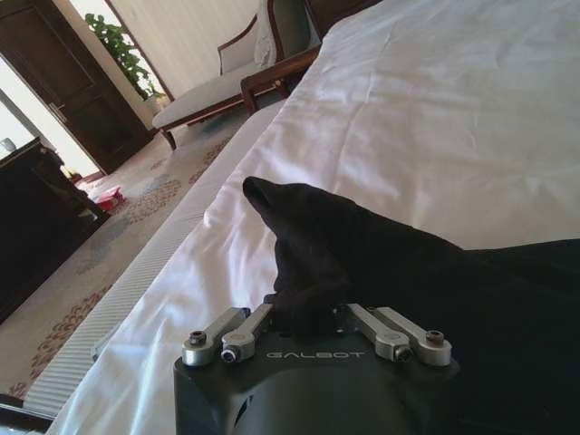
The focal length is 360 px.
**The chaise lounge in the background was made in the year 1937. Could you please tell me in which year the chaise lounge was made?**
The chaise lounge was made in 1937.

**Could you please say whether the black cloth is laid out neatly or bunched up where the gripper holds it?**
Bunched up

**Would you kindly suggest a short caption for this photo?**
Robot gripper handling black fabric in a bedroom

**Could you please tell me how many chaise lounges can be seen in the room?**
There is one chaise lounge in the room.

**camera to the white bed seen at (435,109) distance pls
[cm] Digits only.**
51.7

